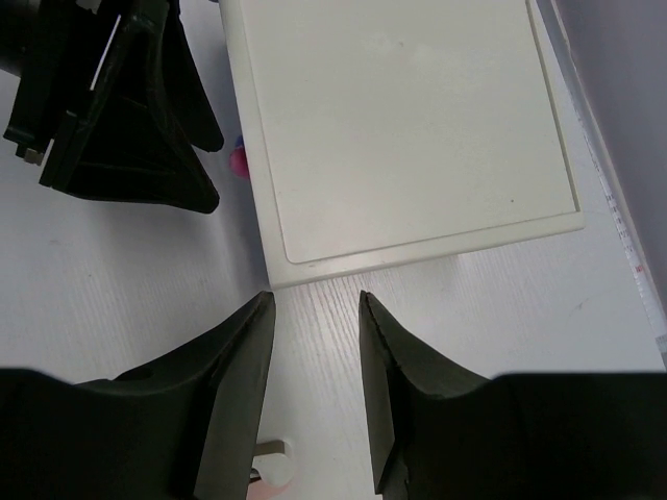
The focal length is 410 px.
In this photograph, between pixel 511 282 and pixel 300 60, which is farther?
pixel 511 282

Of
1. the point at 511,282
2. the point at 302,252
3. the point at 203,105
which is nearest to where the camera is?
the point at 302,252

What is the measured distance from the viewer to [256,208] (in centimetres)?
19.5

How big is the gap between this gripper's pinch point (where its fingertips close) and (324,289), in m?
0.207

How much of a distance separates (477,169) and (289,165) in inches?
3.84

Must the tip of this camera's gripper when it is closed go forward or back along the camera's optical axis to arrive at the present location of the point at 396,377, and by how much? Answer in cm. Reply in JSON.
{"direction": "back", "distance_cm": 7.3}

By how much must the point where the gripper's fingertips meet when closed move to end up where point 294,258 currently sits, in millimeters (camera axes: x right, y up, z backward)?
(-12, 15, -45)

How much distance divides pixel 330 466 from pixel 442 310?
165 mm

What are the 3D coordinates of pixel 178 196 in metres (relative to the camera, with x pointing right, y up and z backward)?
(-0.086, 0.033, -0.226)

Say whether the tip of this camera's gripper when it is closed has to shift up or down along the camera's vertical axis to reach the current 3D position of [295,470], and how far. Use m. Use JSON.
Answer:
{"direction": "down", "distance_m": 0.150}

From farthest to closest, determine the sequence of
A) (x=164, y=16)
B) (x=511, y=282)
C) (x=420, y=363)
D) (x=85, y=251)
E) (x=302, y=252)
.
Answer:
(x=511, y=282) → (x=85, y=251) → (x=302, y=252) → (x=164, y=16) → (x=420, y=363)

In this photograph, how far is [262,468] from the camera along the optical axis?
31.1cm

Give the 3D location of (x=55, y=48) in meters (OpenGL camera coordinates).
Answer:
(-0.102, 0.076, -0.148)

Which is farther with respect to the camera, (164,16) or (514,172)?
(514,172)

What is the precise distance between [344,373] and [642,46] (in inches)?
15.61

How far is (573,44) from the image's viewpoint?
42.4 cm

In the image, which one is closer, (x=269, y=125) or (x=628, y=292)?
(x=269, y=125)

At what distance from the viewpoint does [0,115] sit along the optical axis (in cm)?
33.2

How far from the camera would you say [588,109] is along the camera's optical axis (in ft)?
1.382

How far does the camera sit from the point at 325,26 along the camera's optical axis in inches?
8.18

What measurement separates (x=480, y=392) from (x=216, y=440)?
0.056 m

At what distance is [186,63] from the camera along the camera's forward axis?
22.1 centimetres

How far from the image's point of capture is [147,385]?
0.216 feet

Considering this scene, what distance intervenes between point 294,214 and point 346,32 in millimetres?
99

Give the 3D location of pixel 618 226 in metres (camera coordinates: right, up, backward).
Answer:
(0.285, 0.030, -0.404)

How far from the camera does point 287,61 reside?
0.667 ft

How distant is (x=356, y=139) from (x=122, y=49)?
107 millimetres
